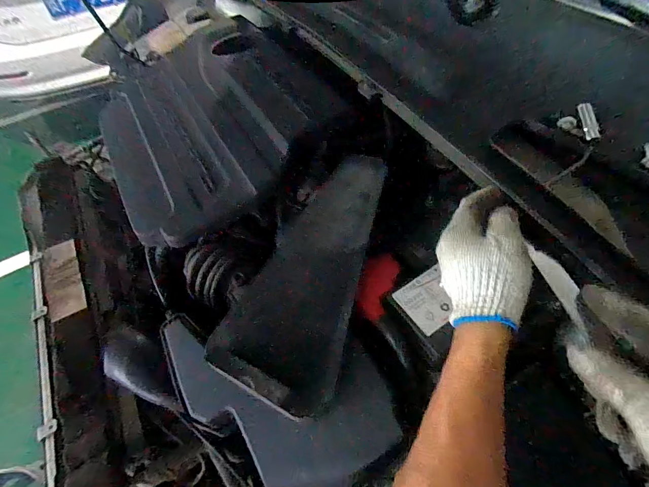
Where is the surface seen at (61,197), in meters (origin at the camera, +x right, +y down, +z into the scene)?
(-0.545, -0.095, 0.682)

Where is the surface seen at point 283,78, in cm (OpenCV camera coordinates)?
(-6.8, -27.4, 54.8)

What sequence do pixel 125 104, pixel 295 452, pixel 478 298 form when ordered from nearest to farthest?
pixel 478 298 < pixel 295 452 < pixel 125 104

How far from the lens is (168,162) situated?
0.515m

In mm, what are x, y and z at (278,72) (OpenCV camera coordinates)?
(-79, -291, 560)

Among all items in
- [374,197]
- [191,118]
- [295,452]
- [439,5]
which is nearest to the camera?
[295,452]

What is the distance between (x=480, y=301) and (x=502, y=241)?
0.054 meters

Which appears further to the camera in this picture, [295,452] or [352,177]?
[352,177]

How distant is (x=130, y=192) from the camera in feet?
1.623

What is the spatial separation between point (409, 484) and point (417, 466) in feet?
0.047

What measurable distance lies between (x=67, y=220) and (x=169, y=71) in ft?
1.228

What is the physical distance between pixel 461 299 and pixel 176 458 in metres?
0.436

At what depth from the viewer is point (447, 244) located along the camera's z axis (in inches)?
12.12

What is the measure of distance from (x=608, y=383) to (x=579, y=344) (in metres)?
0.032

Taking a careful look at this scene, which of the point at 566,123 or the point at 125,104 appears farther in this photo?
the point at 125,104

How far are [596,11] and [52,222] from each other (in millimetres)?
964

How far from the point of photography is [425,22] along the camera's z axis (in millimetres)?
491

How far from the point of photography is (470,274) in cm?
28.3

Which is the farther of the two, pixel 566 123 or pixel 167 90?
pixel 167 90

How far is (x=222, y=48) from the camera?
643 millimetres

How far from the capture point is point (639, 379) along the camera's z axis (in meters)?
0.211

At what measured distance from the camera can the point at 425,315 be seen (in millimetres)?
368

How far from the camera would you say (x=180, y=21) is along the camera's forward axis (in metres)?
0.888
